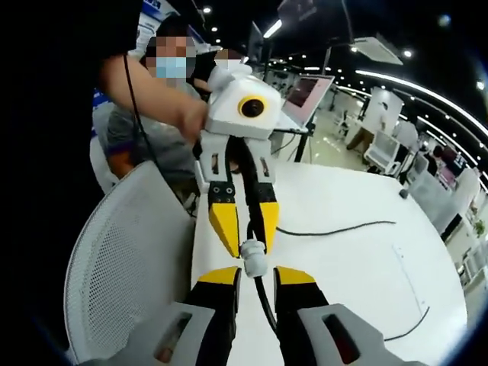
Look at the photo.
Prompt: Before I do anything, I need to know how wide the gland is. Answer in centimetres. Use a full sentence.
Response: The span of the gland from edge to edge is 2.0 cm.

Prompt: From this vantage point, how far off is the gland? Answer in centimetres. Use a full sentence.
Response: Measured from the camera, the gland is 12.4 cm away.

